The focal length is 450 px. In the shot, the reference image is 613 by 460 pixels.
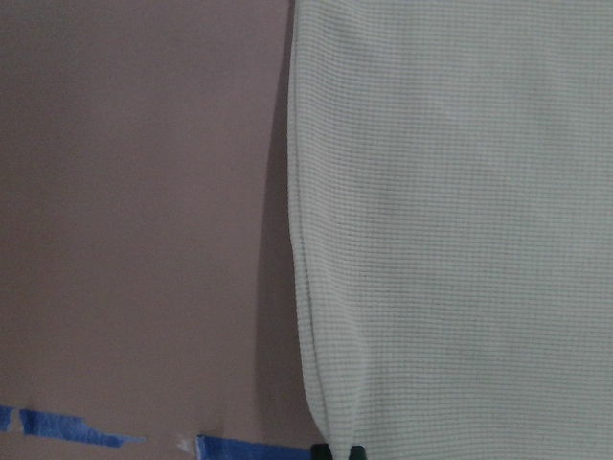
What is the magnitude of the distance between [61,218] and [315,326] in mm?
110

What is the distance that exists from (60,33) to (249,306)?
13.5 cm

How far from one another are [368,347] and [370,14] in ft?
0.44

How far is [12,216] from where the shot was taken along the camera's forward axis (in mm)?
178

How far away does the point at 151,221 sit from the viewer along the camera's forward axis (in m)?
0.18

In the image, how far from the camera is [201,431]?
0.585 ft

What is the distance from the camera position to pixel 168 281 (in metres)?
0.18

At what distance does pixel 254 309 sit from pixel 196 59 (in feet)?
0.34

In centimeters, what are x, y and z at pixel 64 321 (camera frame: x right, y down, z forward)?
(-9.7, 3.6, 17.8)

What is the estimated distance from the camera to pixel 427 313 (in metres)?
0.18

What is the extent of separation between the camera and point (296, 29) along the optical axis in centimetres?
17.9

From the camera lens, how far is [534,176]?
181 millimetres

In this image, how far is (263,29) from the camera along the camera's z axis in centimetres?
18.0

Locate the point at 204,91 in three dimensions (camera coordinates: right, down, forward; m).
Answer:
(-0.041, -0.057, 0.180)

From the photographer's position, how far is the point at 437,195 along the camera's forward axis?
181 mm

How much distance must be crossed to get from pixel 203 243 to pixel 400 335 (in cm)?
8.8

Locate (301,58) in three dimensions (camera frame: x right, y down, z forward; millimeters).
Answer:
(-2, -69, 178)

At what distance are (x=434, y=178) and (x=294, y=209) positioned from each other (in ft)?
0.19
